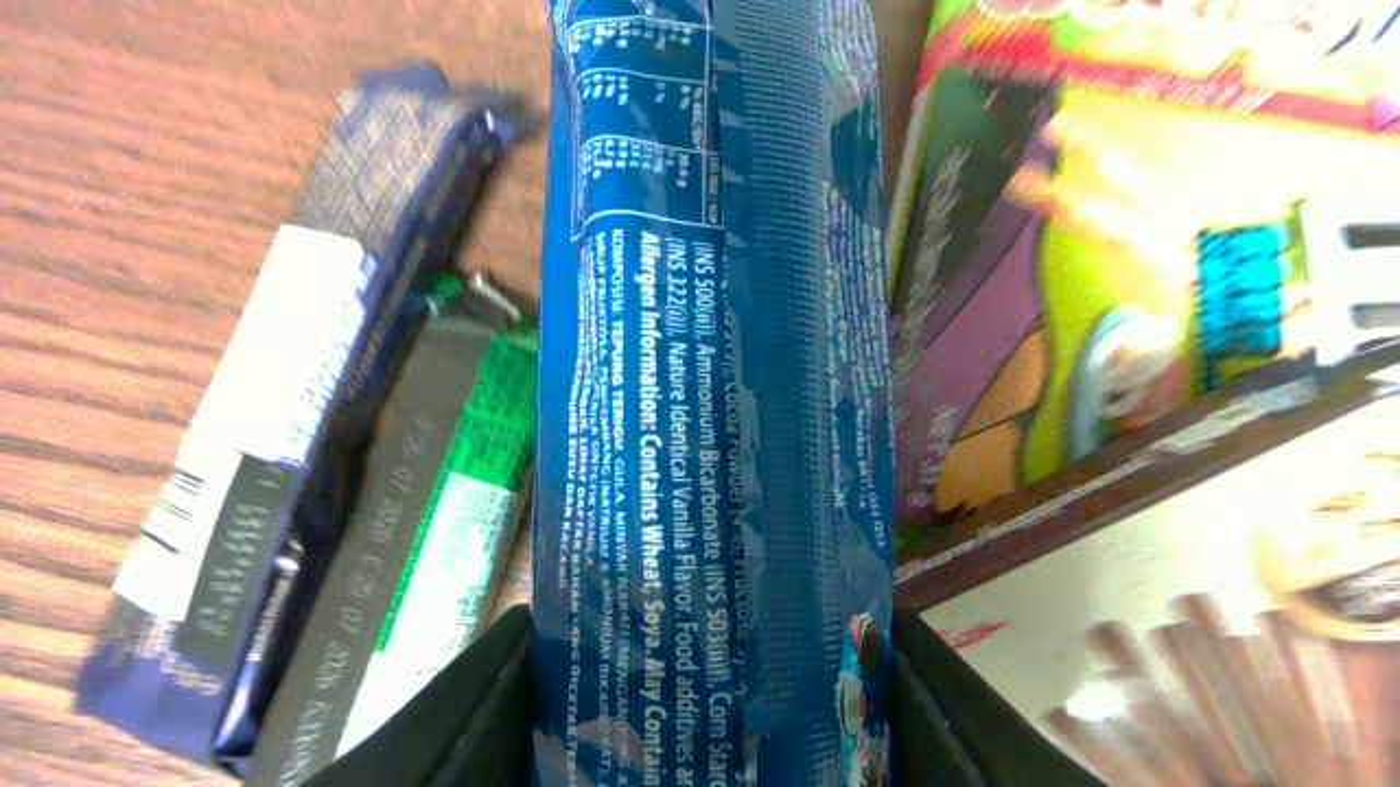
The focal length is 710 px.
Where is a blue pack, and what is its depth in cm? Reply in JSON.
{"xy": [716, 460], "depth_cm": 7.3}
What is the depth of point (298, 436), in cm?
12.2
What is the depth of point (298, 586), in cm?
12.1
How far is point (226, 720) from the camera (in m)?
0.117
